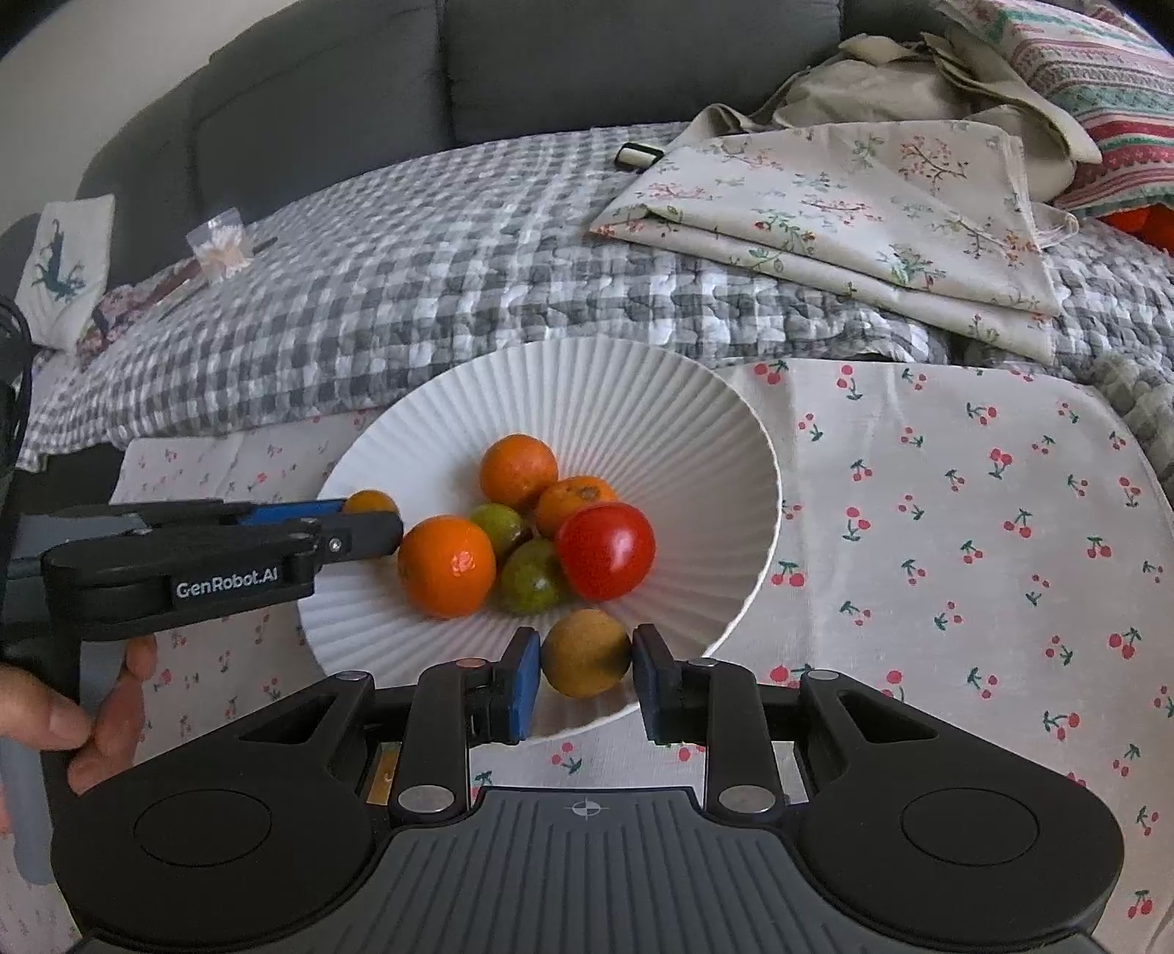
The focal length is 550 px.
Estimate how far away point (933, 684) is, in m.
0.172
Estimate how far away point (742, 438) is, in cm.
22.3
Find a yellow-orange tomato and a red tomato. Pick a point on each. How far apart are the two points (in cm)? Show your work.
Yellow-orange tomato: pixel (569, 494), depth ≈ 22.9 cm
Red tomato: pixel (605, 544), depth ≈ 19.7 cm
Gap across the image ≈ 2.4 cm
Depth gap = 22.9 - 19.7 = 3.2 cm
Total distance = √(gap across the image² + depth gap²) = √(2.4² + 3.2²) = 4.0 cm
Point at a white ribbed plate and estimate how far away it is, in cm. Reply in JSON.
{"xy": [633, 415], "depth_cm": 26.4}
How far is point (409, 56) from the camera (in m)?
0.594
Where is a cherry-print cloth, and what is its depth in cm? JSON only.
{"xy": [976, 548], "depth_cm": 19.7}
